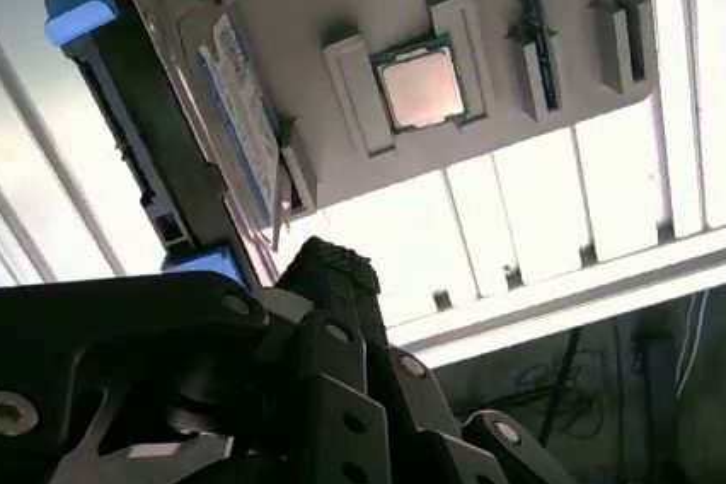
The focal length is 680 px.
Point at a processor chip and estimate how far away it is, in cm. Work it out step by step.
Position in the image: (420, 82)
Edge pixels: (411, 49), (431, 125)
Apparent span = sqrt((431 - 411)^2 + (125 - 49)^2) = 79 px
Real span: about 3.4 cm
Distance = focal length * real span / apparent span = 680 * 3.4 / 79 = 29.3 cm
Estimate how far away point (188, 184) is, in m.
0.181
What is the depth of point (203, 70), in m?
0.197
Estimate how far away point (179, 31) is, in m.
0.182
